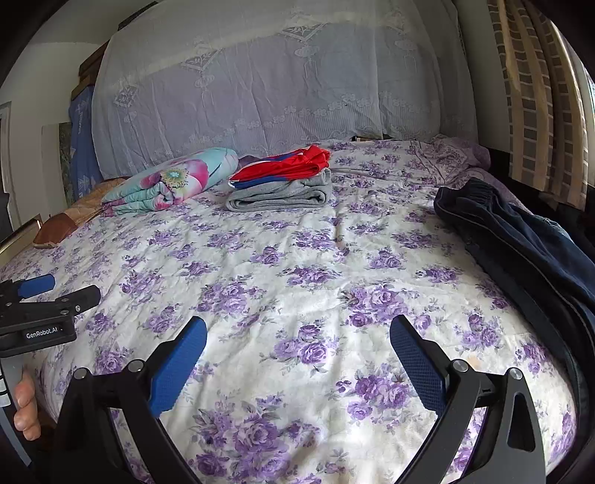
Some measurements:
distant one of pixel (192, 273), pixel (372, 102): pixel (372, 102)
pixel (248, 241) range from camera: 36 cm
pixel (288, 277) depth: 26 cm
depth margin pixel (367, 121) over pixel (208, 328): 50 cm
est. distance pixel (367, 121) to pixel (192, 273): 76 cm
